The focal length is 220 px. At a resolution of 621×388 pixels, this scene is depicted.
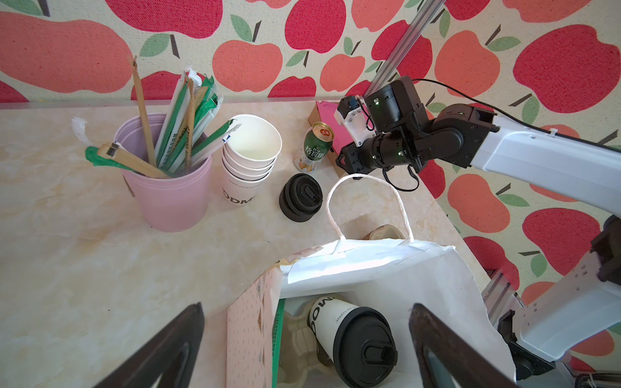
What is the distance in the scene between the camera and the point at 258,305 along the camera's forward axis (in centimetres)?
17.9

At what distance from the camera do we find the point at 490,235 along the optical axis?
683 mm

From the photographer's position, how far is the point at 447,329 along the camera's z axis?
2.93 inches

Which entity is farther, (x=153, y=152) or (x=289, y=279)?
(x=153, y=152)

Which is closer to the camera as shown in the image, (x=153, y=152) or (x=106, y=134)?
(x=153, y=152)

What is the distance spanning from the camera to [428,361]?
0.268ft

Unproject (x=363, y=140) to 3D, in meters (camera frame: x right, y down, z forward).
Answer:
(0.114, -0.090, 0.427)

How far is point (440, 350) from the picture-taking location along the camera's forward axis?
2.89 inches

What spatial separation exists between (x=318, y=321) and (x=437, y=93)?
2.453 ft

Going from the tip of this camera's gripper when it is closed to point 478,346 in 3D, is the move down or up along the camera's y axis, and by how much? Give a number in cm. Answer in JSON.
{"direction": "down", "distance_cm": 9.3}

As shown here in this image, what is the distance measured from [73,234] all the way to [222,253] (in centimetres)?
21.1

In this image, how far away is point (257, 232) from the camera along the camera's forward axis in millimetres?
434

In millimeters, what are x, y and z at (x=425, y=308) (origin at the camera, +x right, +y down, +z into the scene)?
(48, 45, 87)

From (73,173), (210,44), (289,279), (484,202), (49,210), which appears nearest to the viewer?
(289,279)

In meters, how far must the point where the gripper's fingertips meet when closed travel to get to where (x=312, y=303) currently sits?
0.312

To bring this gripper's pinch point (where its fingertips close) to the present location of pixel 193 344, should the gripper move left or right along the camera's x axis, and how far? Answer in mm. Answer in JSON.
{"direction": "left", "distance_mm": 44}

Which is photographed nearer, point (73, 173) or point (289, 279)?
point (289, 279)

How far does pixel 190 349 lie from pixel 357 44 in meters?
0.796

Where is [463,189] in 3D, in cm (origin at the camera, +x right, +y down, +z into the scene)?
(52.1, -0.1, 71.5)

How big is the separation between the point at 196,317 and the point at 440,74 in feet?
2.860

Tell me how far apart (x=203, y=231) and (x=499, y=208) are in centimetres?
80.8

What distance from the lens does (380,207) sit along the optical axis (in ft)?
2.000

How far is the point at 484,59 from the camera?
60.6cm

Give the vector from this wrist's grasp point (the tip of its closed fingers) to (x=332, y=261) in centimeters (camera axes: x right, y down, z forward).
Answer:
(2.5, 1.1, 10.5)

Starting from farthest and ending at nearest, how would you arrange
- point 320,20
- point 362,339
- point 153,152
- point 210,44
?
point 320,20 > point 210,44 > point 153,152 > point 362,339

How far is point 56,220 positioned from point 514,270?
1.069m

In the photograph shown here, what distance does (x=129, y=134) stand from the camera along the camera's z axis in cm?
28.4
